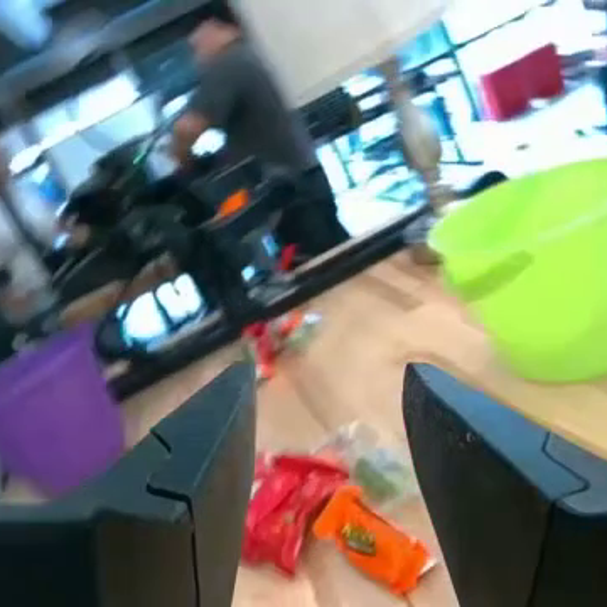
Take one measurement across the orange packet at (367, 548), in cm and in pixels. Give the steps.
Real span ≈ 3.0 cm
Opposite edges: (355, 565), (388, 522)
Apparent span = sqrt((388 - 355)^2 + (565 - 522)^2) = 54 px
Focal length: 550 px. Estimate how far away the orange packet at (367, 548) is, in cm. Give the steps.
Distance from the camera = focal length * real span / apparent span = 550 * 3.0 / 54 = 30.6 cm
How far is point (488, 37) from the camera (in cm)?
417.9
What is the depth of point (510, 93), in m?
4.186
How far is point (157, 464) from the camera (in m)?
0.066
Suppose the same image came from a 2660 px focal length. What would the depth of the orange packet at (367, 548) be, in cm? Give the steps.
Distance from the camera = focal length * real span / apparent span = 2660 * 3.0 / 54 = 147.8 cm
